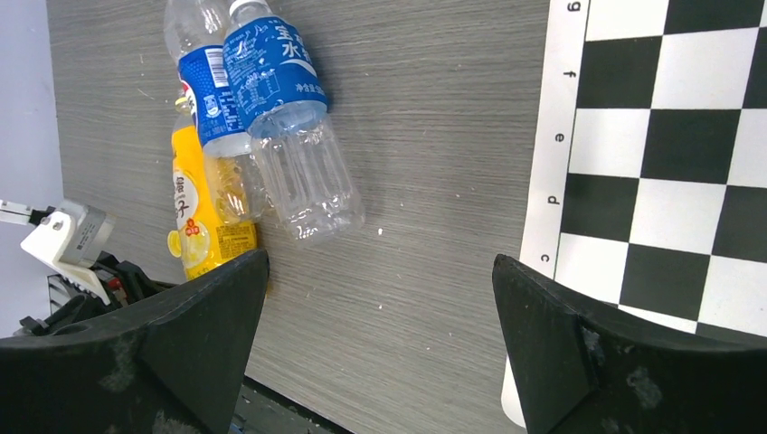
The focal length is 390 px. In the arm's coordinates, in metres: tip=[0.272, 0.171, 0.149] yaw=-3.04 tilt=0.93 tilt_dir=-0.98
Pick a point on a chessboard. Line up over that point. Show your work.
Chessboard: pixel (646, 225)
Going straight down, the gripper lands at: (489, 227)
Gap right in the picture: about 0.089 m
Gap up in the picture: about 0.006 m
Picture right, in the arm's axes = (cos(yaw), sin(yaw)) = (cos(-3.04), sin(-3.04)) = (-0.995, -0.101)
Picture up, in the arm's axes = (-sin(yaw), cos(yaw)) = (0.101, -0.995)
Move = gap right * picture right + gap up * picture up = 0.089 * (-0.995, -0.101) + 0.006 * (0.101, -0.995) = (-0.088, -0.015) m
Target = tip + move = (0.272, 0.171) + (-0.088, -0.015) = (0.184, 0.156) m
Distance to move = sqrt((-0.088)^2 + (-0.015)^2) = 0.089 m
Lined up to begin with (within 0.02 m)? 0.089 >= 0.02, so no
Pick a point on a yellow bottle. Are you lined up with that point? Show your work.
Yellow bottle: pixel (209, 241)
Going straight down, the gripper lands at: (489, 227)
Gap right in the picture: about -0.227 m
Gap up in the picture: about -0.022 m
Picture right, in the arm's axes = (cos(yaw), sin(yaw)) = (cos(-3.04), sin(-3.04)) = (-0.995, -0.101)
Picture up, in the arm's axes = (-sin(yaw), cos(yaw)) = (0.101, -0.995)
Move = gap right * picture right + gap up * picture up = -0.227 * (-0.995, -0.101) + (-0.022) * (0.101, -0.995) = (0.224, 0.045) m
Target = tip + move = (0.272, 0.171) + (0.224, 0.045) = (0.496, 0.216) m
Distance to move = sqrt(0.224^2 + 0.045^2) = 0.228 m
Lined up (within 0.02 m)? 0.228 >= 0.02, so no
